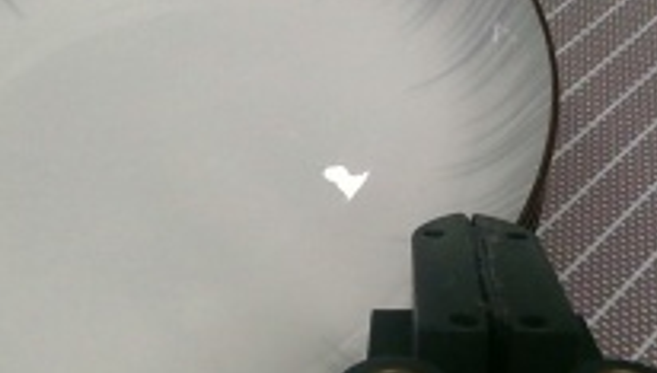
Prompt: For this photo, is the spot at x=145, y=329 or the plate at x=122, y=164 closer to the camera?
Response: spot at x=145, y=329

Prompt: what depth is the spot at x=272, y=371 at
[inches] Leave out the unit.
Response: 6.1

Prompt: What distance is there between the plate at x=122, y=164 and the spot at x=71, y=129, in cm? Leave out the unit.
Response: 2.0

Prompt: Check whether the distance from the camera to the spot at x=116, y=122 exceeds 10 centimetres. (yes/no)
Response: Yes

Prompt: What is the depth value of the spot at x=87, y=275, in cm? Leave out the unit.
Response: 17.5

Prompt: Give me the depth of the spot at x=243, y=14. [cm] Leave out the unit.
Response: 21.6

